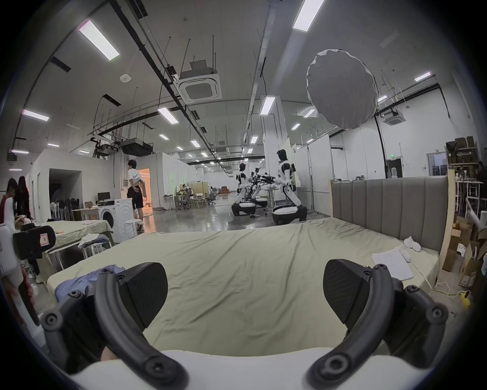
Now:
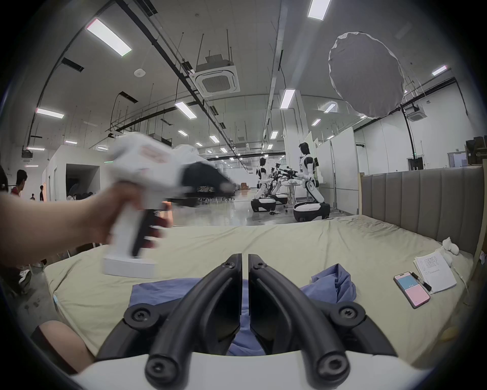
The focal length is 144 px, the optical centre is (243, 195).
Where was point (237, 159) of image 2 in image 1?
[217, 163]
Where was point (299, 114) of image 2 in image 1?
[279, 119]
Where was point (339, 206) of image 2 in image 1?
[316, 208]
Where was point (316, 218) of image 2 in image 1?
[294, 220]
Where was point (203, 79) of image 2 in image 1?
[186, 86]
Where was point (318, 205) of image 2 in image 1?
[295, 208]
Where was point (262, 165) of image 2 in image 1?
[241, 170]
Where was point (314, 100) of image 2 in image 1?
[294, 106]
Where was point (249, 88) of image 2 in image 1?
[231, 94]
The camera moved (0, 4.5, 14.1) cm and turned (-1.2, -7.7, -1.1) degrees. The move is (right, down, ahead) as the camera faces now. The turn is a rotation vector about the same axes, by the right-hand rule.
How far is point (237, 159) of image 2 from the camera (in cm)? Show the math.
Match in image 1: (217, 163)
Lens distortion: small
Corrected for the turn = (217, 163) rotated by (1.2, 7.7, 1.1) degrees = (237, 160)
Shift in y = 160 − 159 = 1 px, too small to triangulate
Depth by eye ≈ 861.3 cm
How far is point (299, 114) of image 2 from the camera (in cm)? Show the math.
Match in image 1: (279, 119)
Lens distortion: too large to triangulate
Depth by eye ≈ 580.8 cm
